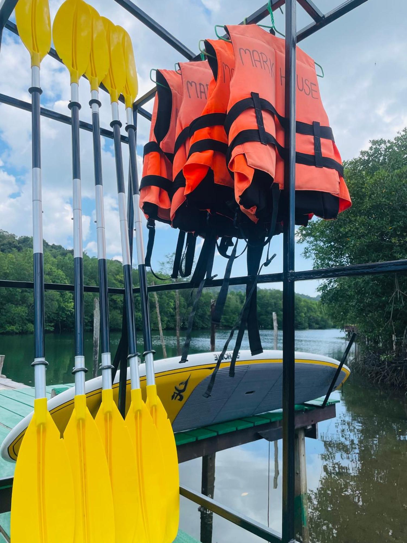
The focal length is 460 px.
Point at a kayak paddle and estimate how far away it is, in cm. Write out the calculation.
Position in the image: (151, 386)
Edge pixels: (121, 28), (170, 542)
Size in the image = √((170 - 121)² + (542 - 28)²) = 516 px
Physical size ≈ 193.6 cm
Distance = focal length · physical size / size in the image = 460 · 193.6 / 516 = 172.6 cm
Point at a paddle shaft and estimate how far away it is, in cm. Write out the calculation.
Position in the image: (37, 239)
Edge pixels: (34, 65), (40, 397)
Size in the image = √((40 - 34)² + (397 - 65)²) = 332 px
Physical size ≈ 115.2 cm
Distance = focal length · physical size / size in the image = 460 · 115.2 / 332 = 159.6 cm
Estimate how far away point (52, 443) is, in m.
1.473
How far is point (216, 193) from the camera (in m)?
1.736
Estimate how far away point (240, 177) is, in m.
1.464
